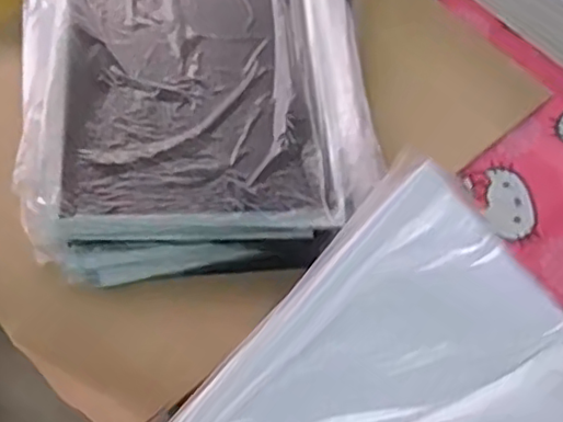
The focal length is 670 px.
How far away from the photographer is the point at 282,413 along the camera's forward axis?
1.473 feet

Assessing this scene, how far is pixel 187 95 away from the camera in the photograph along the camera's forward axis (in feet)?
2.19

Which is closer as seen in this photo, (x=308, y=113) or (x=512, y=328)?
(x=512, y=328)

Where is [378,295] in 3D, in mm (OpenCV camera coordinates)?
(72, 64, 509)

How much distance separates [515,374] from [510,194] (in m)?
0.24

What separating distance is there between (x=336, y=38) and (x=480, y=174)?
0.664 feet

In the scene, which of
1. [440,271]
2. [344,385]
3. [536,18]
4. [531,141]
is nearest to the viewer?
[344,385]

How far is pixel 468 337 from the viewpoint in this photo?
0.53m

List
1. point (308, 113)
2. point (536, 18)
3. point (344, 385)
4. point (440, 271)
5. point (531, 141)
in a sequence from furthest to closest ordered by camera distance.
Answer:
point (536, 18) → point (531, 141) → point (308, 113) → point (440, 271) → point (344, 385)

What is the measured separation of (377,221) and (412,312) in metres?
0.07

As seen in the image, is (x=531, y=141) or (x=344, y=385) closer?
(x=344, y=385)

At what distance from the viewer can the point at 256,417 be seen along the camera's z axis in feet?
1.44

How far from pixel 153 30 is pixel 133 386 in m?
0.36

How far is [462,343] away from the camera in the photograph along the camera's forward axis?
52.7 centimetres

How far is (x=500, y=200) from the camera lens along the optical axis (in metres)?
0.71

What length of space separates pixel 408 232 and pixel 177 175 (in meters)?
0.22

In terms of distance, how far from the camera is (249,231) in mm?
615

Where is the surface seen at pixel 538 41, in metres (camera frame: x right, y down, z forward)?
(0.291, -0.191, 0.817)

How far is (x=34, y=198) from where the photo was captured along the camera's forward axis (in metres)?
0.58

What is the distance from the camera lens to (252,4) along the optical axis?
72.9 centimetres

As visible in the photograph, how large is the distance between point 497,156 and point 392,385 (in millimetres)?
336

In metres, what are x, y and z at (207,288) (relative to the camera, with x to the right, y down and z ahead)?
(-0.070, 0.074, 0.622)

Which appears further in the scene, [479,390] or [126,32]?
[126,32]
